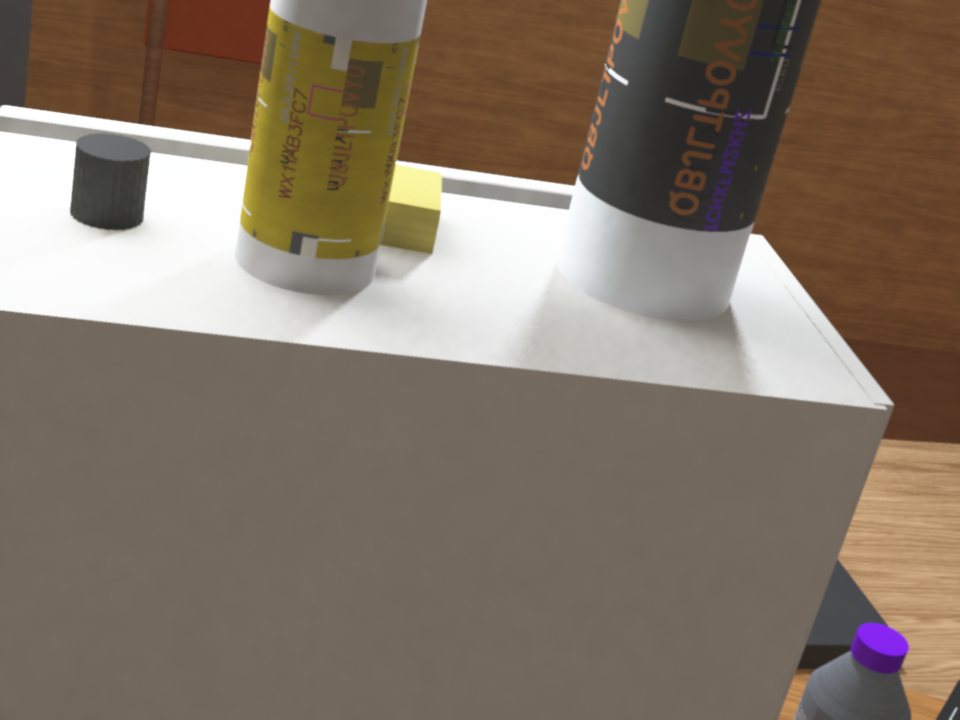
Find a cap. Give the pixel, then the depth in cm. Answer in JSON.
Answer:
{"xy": [109, 181], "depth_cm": 58.1}

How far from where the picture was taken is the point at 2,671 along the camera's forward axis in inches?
23.00

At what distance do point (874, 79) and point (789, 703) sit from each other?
8.916 ft

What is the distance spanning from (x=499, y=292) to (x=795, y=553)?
6.27 inches

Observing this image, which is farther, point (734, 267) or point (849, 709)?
point (849, 709)

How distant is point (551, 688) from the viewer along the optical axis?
62.9cm

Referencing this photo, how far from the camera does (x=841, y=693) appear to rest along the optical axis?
0.88 metres

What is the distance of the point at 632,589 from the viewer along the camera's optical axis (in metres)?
0.61

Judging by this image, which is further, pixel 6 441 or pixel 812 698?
pixel 812 698

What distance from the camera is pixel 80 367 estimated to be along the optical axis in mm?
529

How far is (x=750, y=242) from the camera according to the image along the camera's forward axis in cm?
72.6

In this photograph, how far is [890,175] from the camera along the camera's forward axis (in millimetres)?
3642

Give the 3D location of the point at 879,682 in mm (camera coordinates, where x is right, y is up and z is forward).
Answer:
(228, -184, 871)

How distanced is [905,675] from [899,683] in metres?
0.24

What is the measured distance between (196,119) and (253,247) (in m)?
2.85

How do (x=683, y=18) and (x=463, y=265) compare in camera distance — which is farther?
(x=463, y=265)

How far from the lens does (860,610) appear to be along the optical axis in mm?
1129

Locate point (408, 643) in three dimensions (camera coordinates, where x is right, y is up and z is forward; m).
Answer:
(-0.028, -0.113, 0.607)
